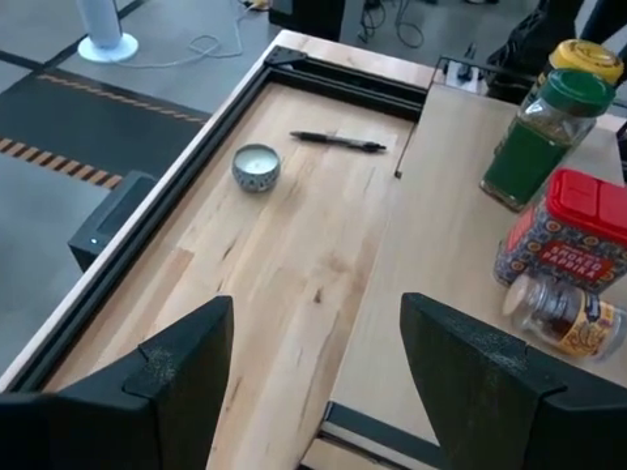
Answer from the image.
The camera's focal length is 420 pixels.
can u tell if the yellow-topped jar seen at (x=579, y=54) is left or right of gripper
right
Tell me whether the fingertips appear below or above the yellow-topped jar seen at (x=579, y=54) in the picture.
below
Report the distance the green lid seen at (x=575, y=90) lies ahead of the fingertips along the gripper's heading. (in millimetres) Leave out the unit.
216
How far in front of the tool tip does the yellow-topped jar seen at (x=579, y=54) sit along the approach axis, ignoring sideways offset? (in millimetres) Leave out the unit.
259
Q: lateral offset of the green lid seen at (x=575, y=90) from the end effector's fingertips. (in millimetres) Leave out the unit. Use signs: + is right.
+196
